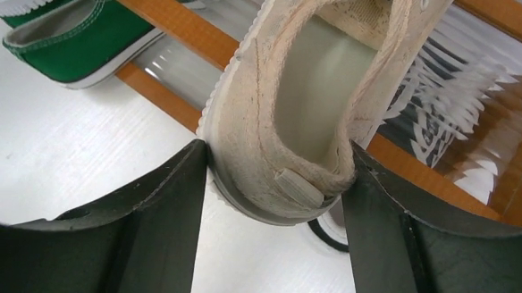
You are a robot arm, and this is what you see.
Input: Sideways adjustment for the beige shoe at (328, 43)?
Output: 0.9 inches right
Input: After a 2 inches push forward along its pointing axis, is the end effector still shy of the beige shoe at (328, 43)?
Output: no
